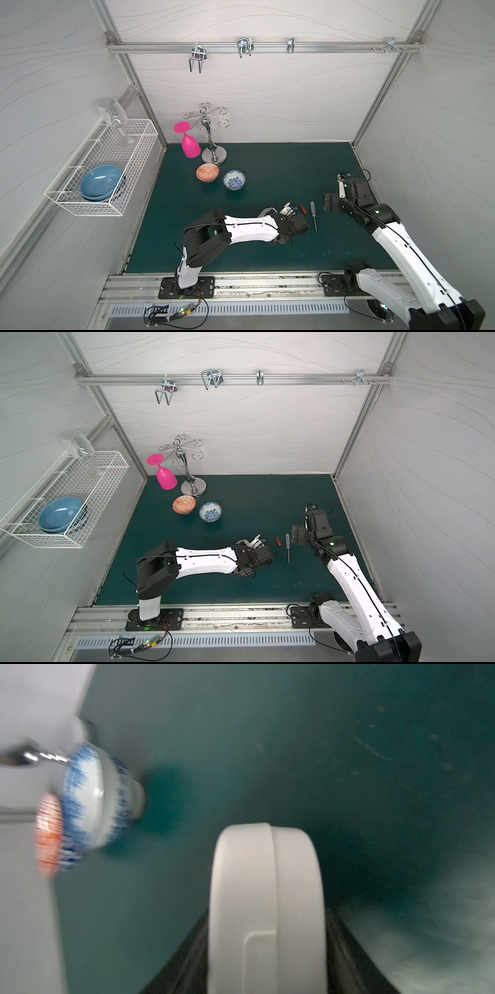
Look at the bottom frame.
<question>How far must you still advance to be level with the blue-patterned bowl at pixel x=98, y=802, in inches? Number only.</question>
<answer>5.1</answer>
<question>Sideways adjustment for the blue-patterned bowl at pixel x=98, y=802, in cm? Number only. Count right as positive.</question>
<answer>-17.7</answer>
